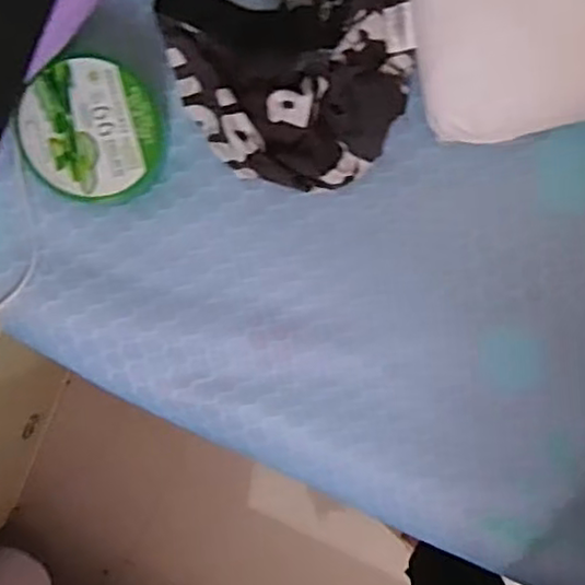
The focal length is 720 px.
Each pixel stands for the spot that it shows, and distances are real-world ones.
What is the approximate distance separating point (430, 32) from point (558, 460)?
35.0cm

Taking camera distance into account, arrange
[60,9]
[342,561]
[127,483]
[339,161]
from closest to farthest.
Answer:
[60,9], [339,161], [127,483], [342,561]

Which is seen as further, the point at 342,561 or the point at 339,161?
the point at 342,561

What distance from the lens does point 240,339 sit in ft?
1.896

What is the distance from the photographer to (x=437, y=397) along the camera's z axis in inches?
22.90

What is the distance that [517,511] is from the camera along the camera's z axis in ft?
1.943

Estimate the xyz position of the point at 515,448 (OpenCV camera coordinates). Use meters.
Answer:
(0.187, 0.131, 0.585)

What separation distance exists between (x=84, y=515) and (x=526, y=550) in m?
0.729

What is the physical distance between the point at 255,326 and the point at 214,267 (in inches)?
2.19

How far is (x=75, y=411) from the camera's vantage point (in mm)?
1091

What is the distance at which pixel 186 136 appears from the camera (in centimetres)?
56.5

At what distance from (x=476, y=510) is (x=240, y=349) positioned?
0.800 ft

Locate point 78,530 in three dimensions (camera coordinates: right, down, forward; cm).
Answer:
(-32.5, 36.3, 108.2)

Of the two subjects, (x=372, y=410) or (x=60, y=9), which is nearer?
(x=60, y=9)

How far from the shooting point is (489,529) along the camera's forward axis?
1.953 ft

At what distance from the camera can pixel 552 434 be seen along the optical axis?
0.581m

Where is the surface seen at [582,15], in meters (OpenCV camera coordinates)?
(0.196, -0.184, 0.499)

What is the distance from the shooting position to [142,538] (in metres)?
1.154

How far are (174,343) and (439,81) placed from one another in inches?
11.07

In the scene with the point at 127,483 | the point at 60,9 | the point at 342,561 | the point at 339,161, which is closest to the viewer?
the point at 60,9

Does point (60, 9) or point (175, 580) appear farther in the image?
point (175, 580)

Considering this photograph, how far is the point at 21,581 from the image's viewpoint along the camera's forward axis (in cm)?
95.6

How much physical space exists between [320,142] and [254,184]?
6.1cm
